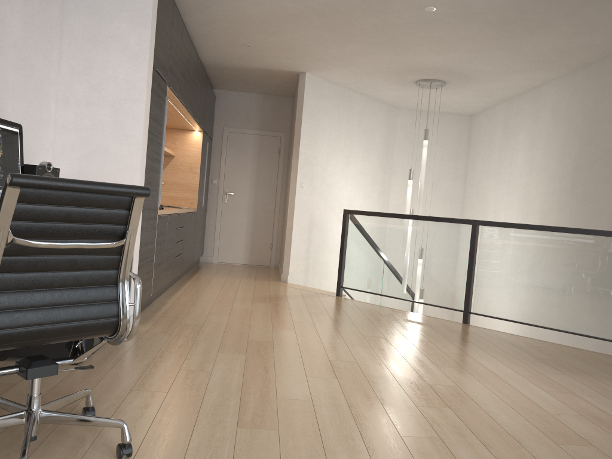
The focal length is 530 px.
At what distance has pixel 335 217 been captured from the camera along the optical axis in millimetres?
7479

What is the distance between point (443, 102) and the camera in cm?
778

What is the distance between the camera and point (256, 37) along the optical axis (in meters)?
5.53

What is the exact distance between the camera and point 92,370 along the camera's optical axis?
2843mm

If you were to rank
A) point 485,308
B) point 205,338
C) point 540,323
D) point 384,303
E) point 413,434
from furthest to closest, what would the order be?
1. point 384,303
2. point 485,308
3. point 540,323
4. point 205,338
5. point 413,434

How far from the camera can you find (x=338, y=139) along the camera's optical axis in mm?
7369

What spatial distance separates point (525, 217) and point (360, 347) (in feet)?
12.1

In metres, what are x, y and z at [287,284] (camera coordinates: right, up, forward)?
(-0.24, -0.69, 6.70)

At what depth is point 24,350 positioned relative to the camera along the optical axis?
2880 mm

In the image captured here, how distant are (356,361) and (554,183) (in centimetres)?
375

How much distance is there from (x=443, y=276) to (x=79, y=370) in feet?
11.7

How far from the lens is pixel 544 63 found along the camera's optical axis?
5.56 m

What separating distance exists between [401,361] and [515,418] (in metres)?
0.98

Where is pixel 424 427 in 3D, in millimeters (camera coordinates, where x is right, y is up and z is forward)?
(549, -919, 2466)

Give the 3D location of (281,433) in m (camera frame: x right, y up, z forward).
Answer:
(-0.11, -0.87, 2.26)

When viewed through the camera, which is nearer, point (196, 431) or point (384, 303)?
point (196, 431)

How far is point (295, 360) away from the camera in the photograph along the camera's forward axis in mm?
3363

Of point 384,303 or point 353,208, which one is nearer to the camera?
point 384,303

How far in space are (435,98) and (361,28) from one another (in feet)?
9.53

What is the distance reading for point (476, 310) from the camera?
504 cm

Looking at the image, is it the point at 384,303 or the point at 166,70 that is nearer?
the point at 166,70

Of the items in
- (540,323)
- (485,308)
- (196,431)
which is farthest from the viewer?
(485,308)

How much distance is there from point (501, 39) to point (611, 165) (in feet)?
5.16
